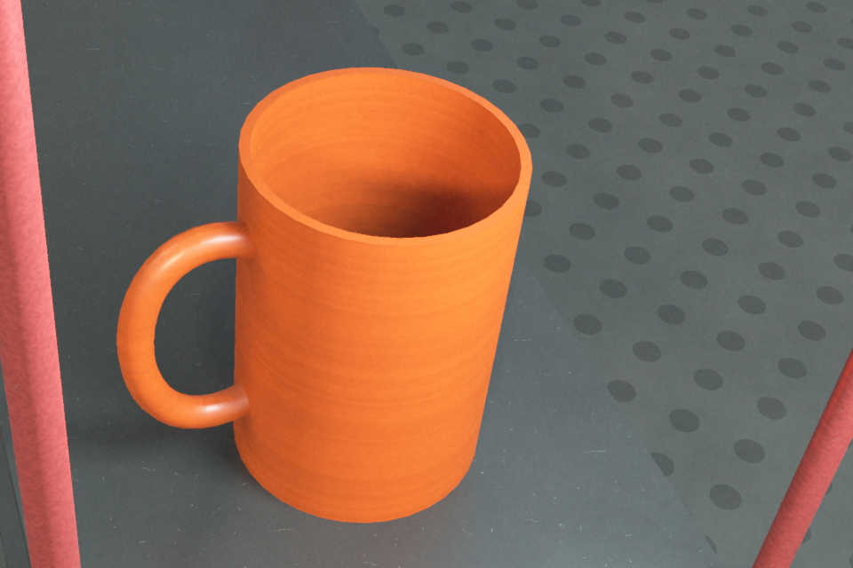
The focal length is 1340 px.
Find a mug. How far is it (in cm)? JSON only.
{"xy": [347, 309], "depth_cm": 35.0}
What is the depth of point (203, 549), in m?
0.396
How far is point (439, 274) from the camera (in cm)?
34.5
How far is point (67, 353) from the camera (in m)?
0.448
